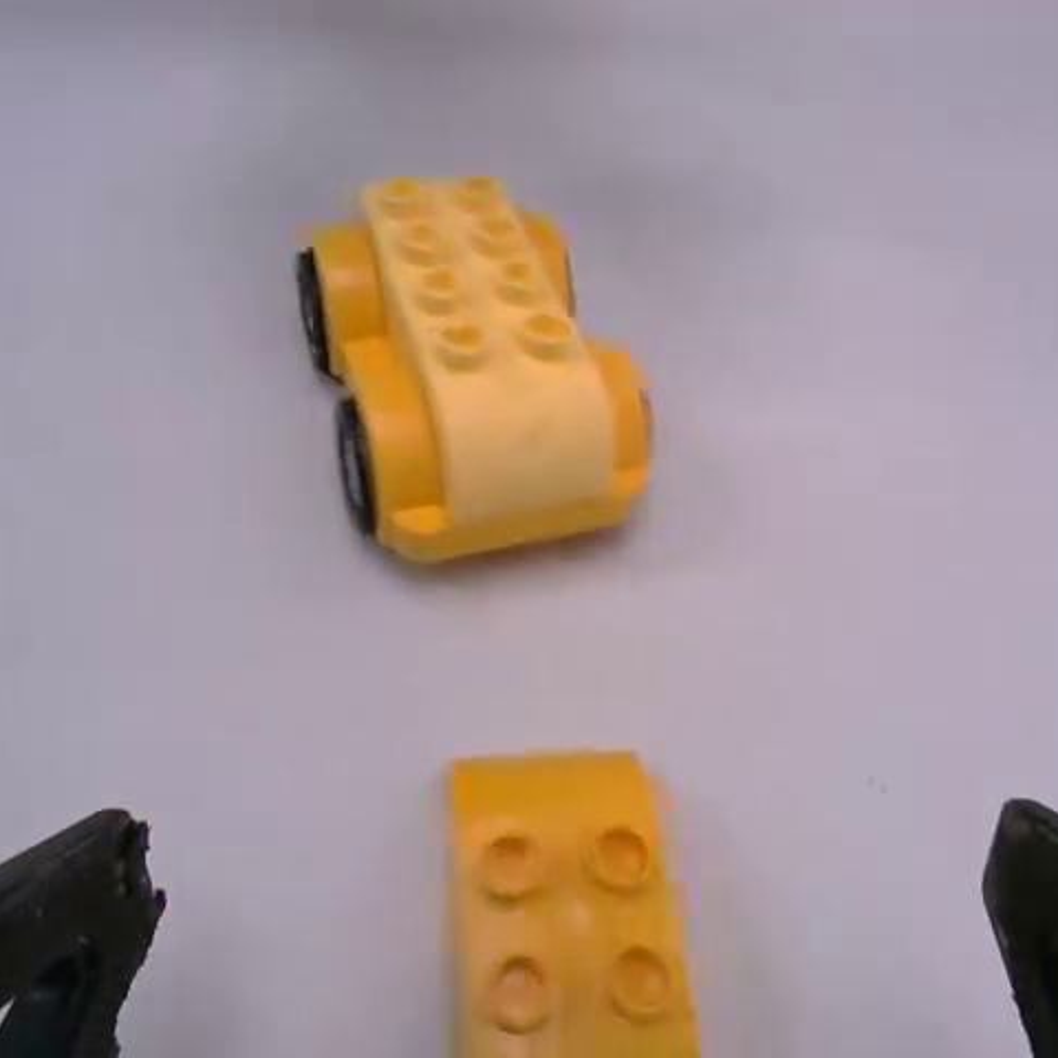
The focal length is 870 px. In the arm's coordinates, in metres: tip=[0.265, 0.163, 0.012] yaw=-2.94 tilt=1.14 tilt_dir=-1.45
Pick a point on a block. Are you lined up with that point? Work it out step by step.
Block: at (571, 933)
Where the gripper would land if lowered straight down: (527, 936)
Offset right in the image ≈ 0.007 m
Offset up in the image ≈ 0.001 m
Image right, in the arm's axes = (cos(yaw), sin(yaw)) = (cos(-2.94), sin(-2.94)) = (-0.980, -0.200)
Image up, in the arm's axes = (-sin(yaw), cos(yaw)) = (0.200, -0.980)
Move = offset right * image right + offset up * image up = 0.007 * (-0.980, -0.200) + 0.001 * (0.200, -0.980) = (-0.007, -0.002) m
New position = tip + move = (0.265, 0.163) + (-0.007, -0.002) = (0.258, 0.161) m
Distance to move = sqrt((-0.007)^2 + (-0.002)^2) = 0.007 m
Lined up (within 0.02 m)? 0.007 < 0.02, so yes
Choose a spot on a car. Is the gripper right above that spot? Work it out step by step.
Car: at (501, 419)
Where the gripper would land if lowered straight down: (527, 936)
Offset right in the image ≈ -0.009 m
Offset up in the image ≈ 0.086 m
Image right, in the arm's axes = (cos(yaw), sin(yaw)) = (cos(-2.94), sin(-2.94)) = (-0.980, -0.200)
Image up, in the arm's axes = (-sin(yaw), cos(yaw)) = (0.200, -0.980)
Move = offset right * image right + offset up * image up = -0.009 * (-0.980, -0.200) + 0.086 * (0.200, -0.980) = (0.026, -0.082) m
New position = tip + move = (0.265, 0.163) + (0.026, -0.082) = (0.291, 0.081) m
Distance to move = sqrt(0.026^2 + (-0.082)^2) = 0.086 m
Lined up (within 0.02 m)? 0.086 >= 0.02, so no
